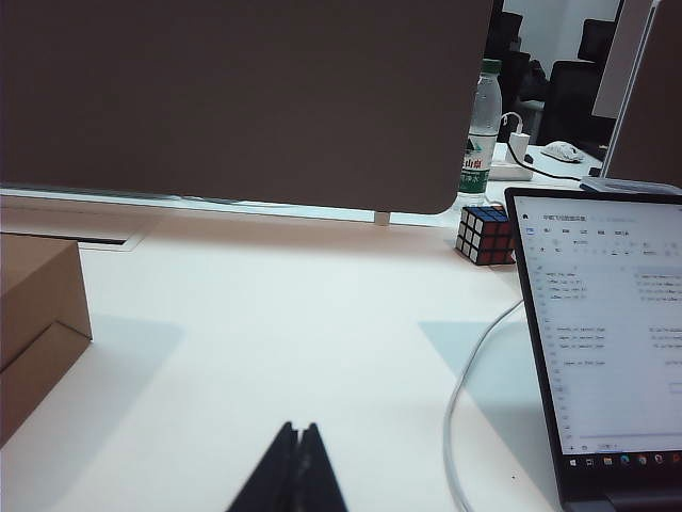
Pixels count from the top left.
sideways offset of the open laptop at [607, 341] from fingertips (mm)	170 to the right
fingertips to the open laptop at [607, 341] along approach axis (mm)	175
